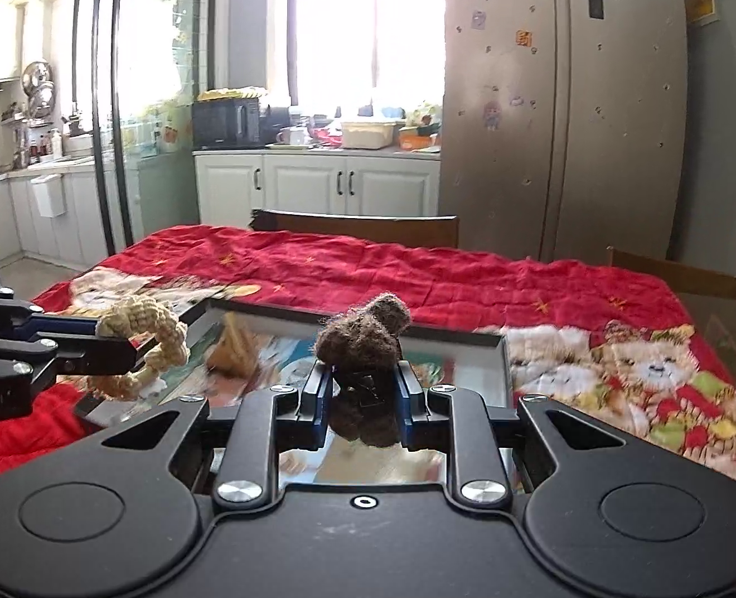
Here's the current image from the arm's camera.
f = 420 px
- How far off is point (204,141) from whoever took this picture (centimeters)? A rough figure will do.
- That's 208 centimeters.
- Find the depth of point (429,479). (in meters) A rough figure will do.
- It's roughly 0.27 meters from the lens.
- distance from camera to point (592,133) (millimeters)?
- It's 1194 millimeters away.
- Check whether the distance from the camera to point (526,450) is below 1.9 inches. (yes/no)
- No
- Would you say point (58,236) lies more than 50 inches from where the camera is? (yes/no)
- Yes
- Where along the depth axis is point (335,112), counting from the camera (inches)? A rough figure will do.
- 86 inches, roughly.
